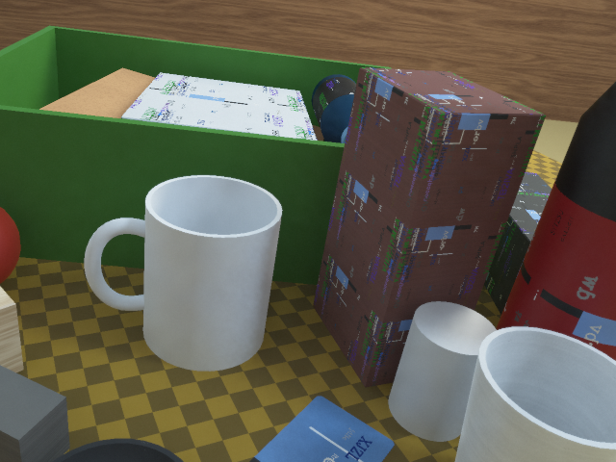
the mug at (x=199, y=271) depth:
320 mm
the cylinder at (x=438, y=370) z distance from camera:
315 mm
camera-to-point (x=185, y=411) distance:
325 mm
